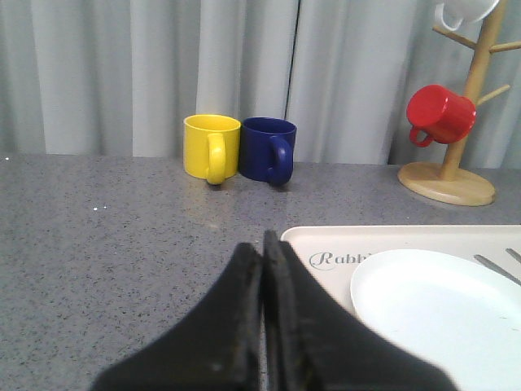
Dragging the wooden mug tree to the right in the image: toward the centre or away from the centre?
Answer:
Away from the centre
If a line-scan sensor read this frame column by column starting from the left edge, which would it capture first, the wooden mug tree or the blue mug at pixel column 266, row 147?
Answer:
The blue mug
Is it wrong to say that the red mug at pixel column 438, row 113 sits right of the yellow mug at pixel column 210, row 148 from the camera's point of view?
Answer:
No
